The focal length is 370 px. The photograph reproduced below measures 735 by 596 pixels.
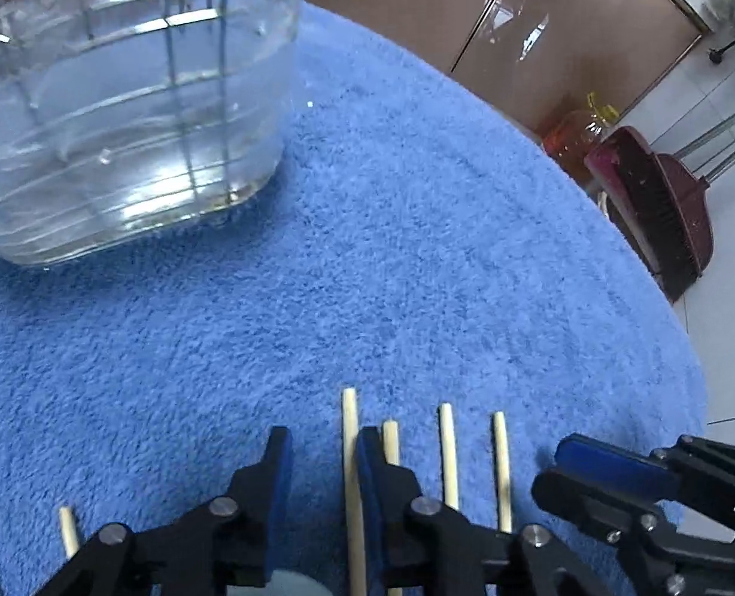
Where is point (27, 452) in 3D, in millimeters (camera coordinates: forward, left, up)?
(92, 141, -61)

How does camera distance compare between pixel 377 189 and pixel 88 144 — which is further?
pixel 377 189

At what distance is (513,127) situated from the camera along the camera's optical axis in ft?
0.83

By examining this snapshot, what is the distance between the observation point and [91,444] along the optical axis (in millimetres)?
105

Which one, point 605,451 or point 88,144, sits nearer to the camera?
point 88,144

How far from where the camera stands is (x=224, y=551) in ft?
0.20

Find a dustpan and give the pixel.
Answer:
(659,207)

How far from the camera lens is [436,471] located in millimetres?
142

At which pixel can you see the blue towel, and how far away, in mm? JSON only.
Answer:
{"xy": [390, 237], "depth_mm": 178}

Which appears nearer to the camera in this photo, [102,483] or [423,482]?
[102,483]

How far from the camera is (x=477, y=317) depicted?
17.6 centimetres

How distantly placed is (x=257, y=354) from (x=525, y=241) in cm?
16.4

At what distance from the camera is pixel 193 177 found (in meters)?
0.11

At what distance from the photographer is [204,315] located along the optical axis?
0.455 feet

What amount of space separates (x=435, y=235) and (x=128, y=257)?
14.8cm

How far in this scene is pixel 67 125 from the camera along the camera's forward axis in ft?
0.22

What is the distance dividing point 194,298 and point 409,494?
0.11 metres

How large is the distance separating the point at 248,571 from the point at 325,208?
0.15 meters

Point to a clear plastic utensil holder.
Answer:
[91, 118]

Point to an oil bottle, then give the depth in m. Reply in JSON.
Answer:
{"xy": [579, 130], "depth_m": 0.769}

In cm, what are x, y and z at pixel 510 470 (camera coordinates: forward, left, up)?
(15.2, -7.1, -8.0)
